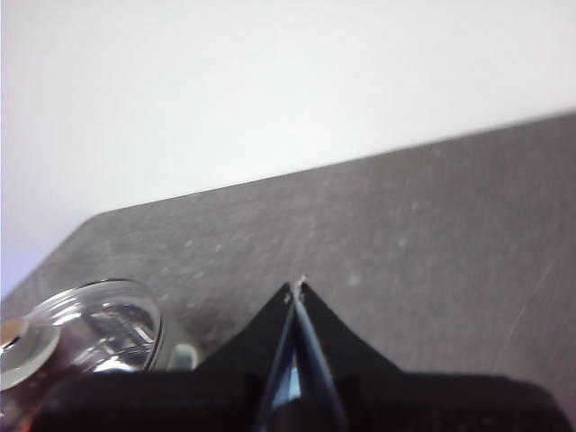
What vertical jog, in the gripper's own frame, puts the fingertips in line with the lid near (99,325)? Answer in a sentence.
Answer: The lid near (99,325) is 21.7 centimeters down.
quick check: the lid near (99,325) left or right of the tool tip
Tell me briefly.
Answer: Left, that's it.
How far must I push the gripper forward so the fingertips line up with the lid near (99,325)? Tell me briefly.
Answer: 27.8 centimeters ahead.
